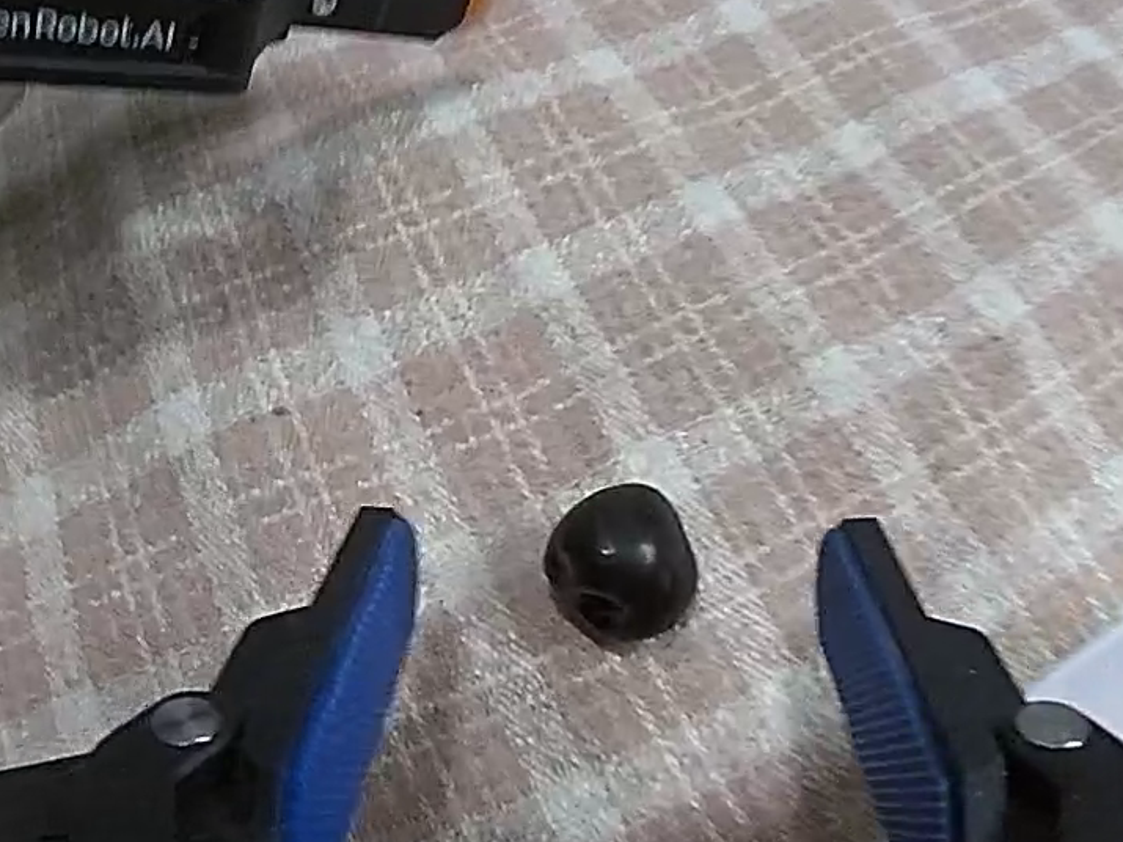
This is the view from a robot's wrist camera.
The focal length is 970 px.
1. How far back from the lens is the dark round fruit?
Options: 7.2 centimetres | 28.7 centimetres | 14.3 centimetres | 3.6 centimetres
14.3 centimetres
2. Would the dark round fruit go between two walls 4 centimetres apart?
Options: No | Yes
Yes
